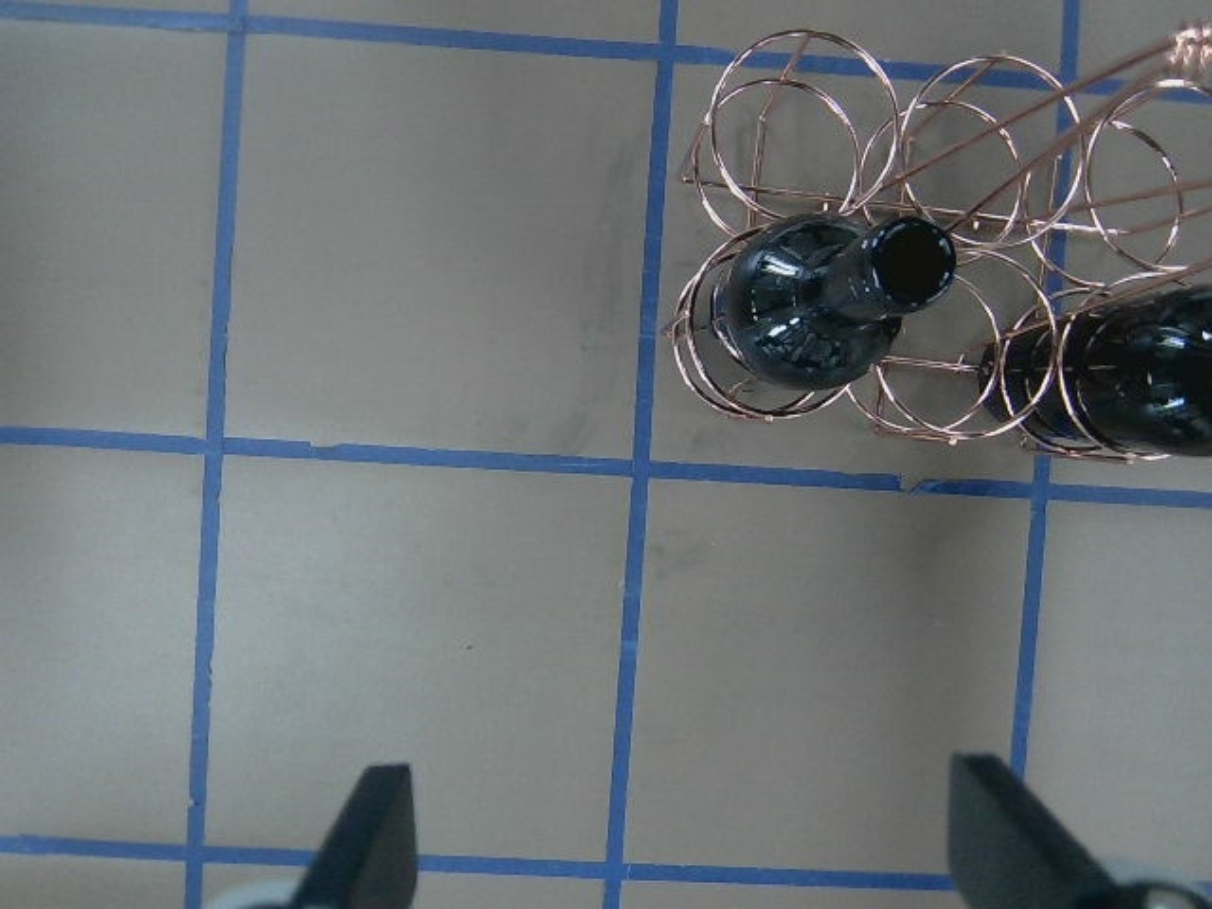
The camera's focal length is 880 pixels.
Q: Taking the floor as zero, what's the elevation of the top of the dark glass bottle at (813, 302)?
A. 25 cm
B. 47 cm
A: A
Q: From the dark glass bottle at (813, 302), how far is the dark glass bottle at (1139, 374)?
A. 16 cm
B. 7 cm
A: A
